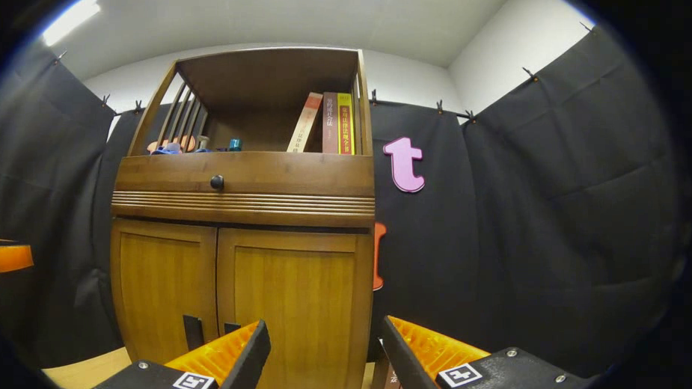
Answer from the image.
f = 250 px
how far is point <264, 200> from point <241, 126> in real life ~28.0 in
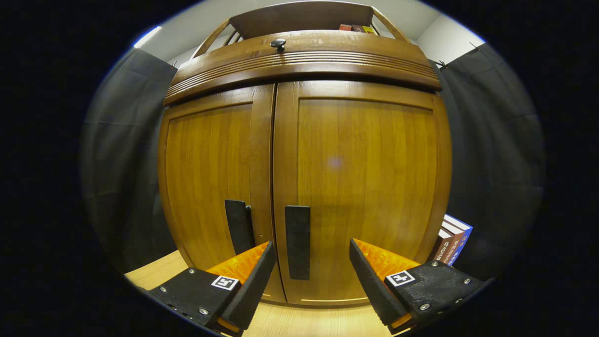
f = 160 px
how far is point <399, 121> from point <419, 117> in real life ~1.6 in
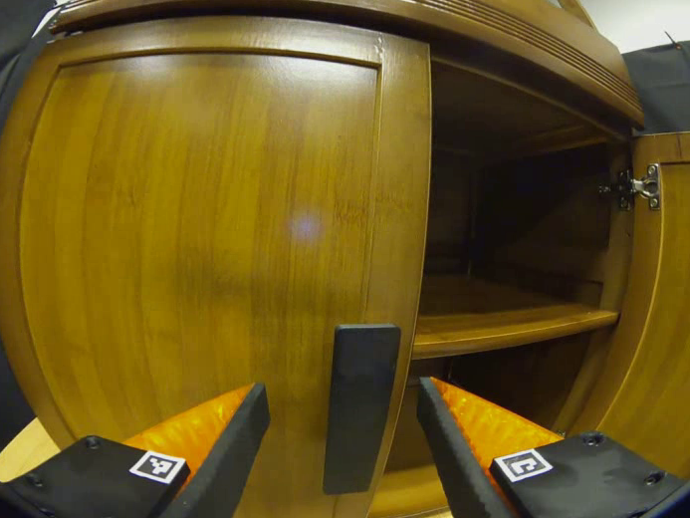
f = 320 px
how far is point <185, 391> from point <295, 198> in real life ~5.6 in
